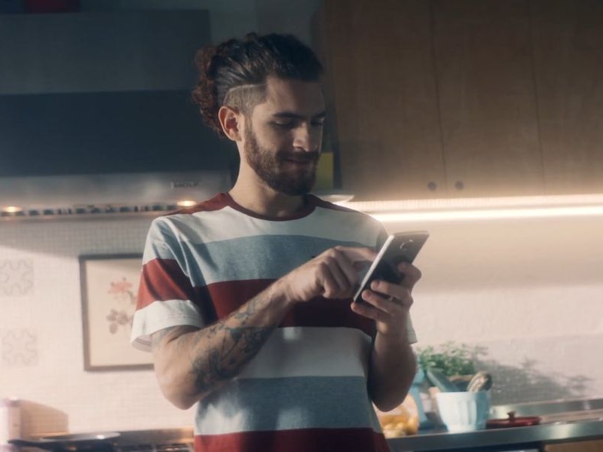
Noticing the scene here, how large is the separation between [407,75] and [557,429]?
1143 millimetres

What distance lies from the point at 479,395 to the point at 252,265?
1.68 m

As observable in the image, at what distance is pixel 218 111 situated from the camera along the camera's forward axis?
141 cm

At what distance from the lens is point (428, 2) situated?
124 inches

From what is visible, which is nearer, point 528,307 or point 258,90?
point 258,90

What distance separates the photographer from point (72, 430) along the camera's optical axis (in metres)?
3.22

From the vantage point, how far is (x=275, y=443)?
122 cm

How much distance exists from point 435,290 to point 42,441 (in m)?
1.37

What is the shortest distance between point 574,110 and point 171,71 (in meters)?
1.28

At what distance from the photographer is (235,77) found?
136 cm

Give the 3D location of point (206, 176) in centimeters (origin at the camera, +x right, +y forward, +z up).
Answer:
(-28, 293, 14)

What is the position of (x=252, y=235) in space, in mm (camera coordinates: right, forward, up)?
(-63, 1297, -12)

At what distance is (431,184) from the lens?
306 centimetres

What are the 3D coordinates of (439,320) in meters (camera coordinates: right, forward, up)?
(0.47, 3.43, -0.32)

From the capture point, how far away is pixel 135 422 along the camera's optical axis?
3.24 m

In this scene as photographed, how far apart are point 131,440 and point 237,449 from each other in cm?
203

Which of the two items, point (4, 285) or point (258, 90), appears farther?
point (4, 285)

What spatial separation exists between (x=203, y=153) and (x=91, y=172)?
1.08ft

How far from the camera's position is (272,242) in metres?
1.30

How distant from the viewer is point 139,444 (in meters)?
3.11

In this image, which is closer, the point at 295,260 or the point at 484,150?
the point at 295,260
